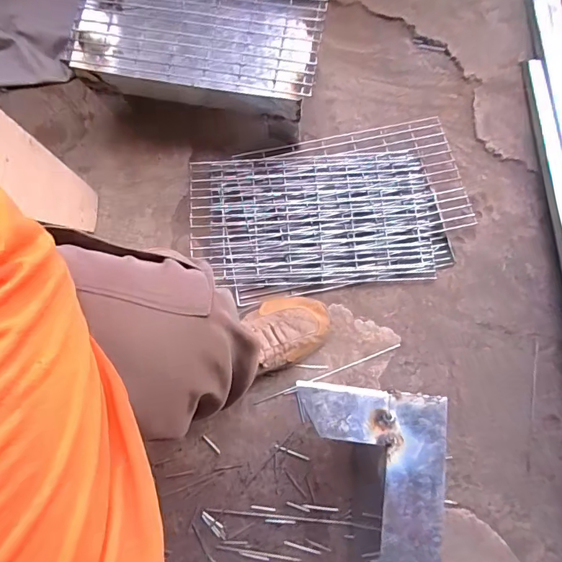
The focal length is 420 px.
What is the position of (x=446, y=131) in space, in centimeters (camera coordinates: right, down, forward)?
(31.7, -28.6, 81.0)

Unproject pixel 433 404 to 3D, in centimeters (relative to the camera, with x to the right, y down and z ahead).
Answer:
(16.4, 13.2, 45.4)

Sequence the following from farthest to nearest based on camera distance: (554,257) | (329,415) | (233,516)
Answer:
(554,257) > (233,516) > (329,415)

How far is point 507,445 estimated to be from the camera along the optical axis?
2.149 ft

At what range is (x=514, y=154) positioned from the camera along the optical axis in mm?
780

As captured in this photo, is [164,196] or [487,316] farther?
[164,196]

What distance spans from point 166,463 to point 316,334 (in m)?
0.31

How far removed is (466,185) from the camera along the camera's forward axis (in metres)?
0.78

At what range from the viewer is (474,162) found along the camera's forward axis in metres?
0.79

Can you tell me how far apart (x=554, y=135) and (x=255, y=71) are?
55.2 cm

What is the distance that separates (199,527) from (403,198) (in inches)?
24.85

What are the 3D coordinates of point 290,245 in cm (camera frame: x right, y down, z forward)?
(1.7, -6.0, 73.1)

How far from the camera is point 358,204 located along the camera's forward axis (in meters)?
0.75

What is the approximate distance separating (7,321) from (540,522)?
76.7 centimetres

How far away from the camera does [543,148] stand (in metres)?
0.77

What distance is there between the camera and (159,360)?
229 millimetres

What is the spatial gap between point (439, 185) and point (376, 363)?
1.101 ft

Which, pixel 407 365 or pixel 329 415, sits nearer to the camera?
pixel 329 415

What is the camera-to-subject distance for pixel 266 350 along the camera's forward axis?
634 millimetres

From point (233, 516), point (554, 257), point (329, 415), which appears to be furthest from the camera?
point (554, 257)

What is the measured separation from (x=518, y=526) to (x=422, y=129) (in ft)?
2.20

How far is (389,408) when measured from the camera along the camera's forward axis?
0.45 meters

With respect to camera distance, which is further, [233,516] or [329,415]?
[233,516]
